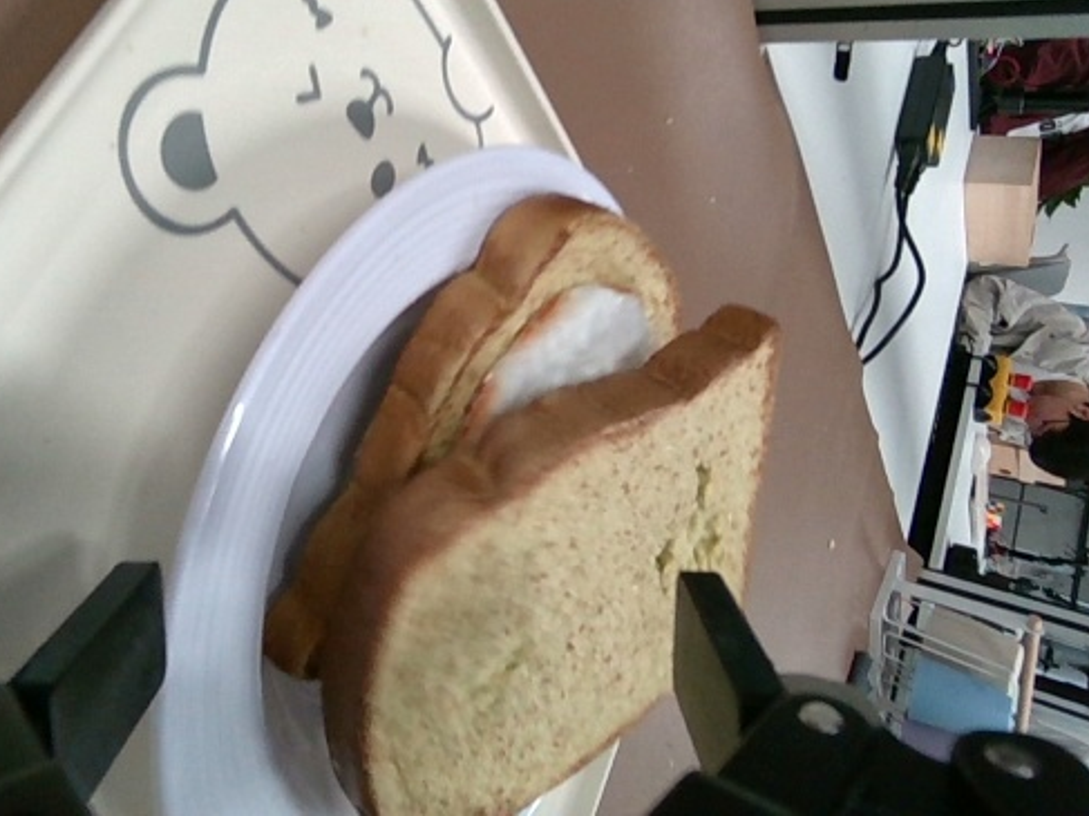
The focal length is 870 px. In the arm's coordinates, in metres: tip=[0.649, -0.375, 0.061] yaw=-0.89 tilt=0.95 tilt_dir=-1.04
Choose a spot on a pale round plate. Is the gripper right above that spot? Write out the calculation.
Pale round plate: pixel (235, 571)
Going straight down, the gripper lands at: (360, 591)
Error right in the image ≈ -0.015 m
Error up in the image ≈ 0.006 m
Image right, in the arm's axes = (cos(yaw), sin(yaw)) = (cos(-0.89), sin(-0.89)) = (0.629, -0.777)
Image up, in the arm's axes = (-sin(yaw), cos(yaw)) = (0.777, 0.629)
Move = error right × image right + error up × image up = -0.015 × (0.629, -0.777) + 0.006 × (0.777, 0.629) = (-0.005, 0.015) m
New position = tip + move = (0.649, -0.375) + (-0.005, 0.015) = (0.644, -0.360) m
Distance to move = √((-0.005)² + 0.015²) = 0.016 m
Lined up (within 0.02 m)? 0.016 < 0.02, so yes
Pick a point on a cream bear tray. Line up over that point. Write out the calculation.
Cream bear tray: pixel (25, 369)
Going straight down, the gripper lands at: (360, 591)
Error right in the image ≈ -0.036 m
Error up in the image ≈ 0.048 m
Image right, in the arm's axes = (cos(yaw), sin(yaw)) = (cos(-0.89), sin(-0.89)) = (0.629, -0.777)
Image up, in the arm's axes = (-sin(yaw), cos(yaw)) = (0.777, 0.629)
Move = error right × image right + error up × image up = -0.036 × (0.629, -0.777) + 0.048 × (0.777, 0.629) = (0.015, 0.058) m
New position = tip + move = (0.649, -0.375) + (0.015, 0.058) = (0.664, -0.317) m
Distance to move = √(0.015² + 0.058²) = 0.060 m
Already lined up (within 0.02 m)? 0.060 ≥ 0.02, so no
